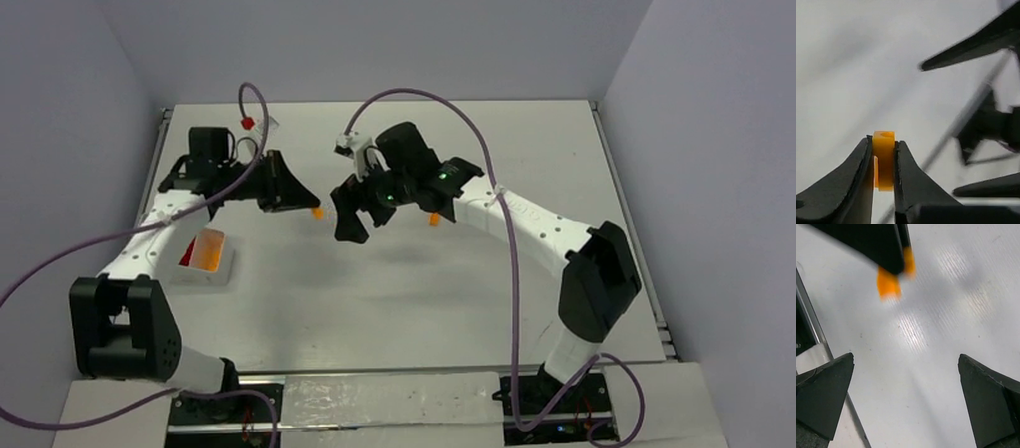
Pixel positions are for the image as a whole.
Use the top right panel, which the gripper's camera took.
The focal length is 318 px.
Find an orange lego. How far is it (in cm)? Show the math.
Location: (886, 143)
Edge pixels: (883, 131), (883, 191)
Size in pixels = 191 - 131 = 60 px
Physical size ≈ 2.8 cm
Depth = focal length × physical size / size in pixels = 318 × 2.8 / 60 = 14.8 cm
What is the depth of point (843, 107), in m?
0.39
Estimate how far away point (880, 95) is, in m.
0.45
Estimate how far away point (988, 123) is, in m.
0.65
